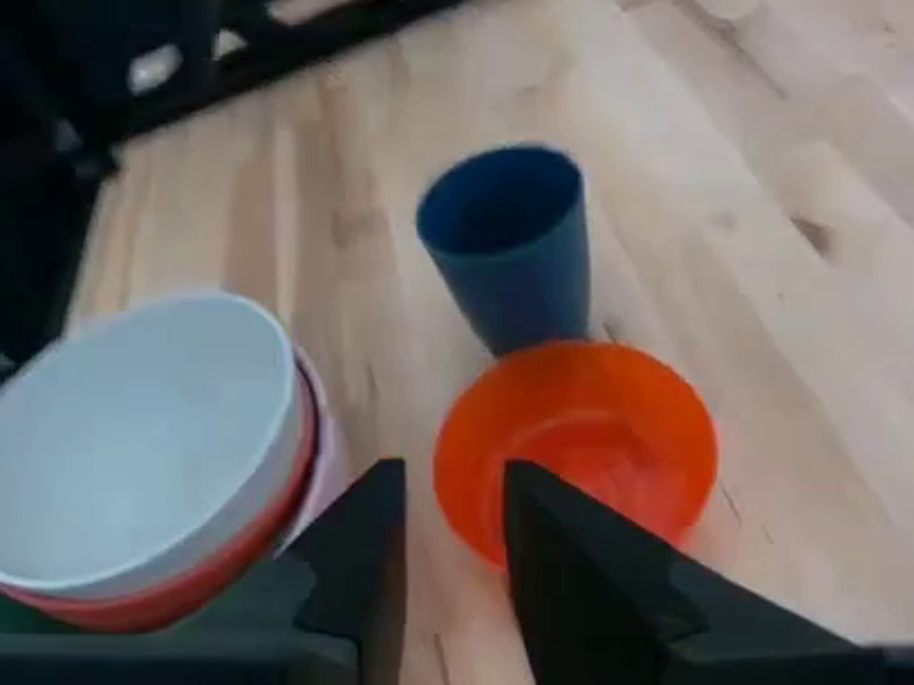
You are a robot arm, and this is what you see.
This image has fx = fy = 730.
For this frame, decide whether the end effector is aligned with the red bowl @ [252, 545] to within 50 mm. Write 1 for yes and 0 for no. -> 0
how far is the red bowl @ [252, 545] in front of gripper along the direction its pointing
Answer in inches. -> 5.2 in
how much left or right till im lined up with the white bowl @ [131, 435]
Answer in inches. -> Left by 5.4 in
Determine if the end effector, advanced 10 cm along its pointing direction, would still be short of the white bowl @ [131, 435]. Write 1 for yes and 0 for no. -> 1
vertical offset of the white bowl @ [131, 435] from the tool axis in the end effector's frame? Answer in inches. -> Down by 4.1 in
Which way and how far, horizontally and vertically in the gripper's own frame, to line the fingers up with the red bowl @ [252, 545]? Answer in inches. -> Left by 2.3 in / down by 4.0 in
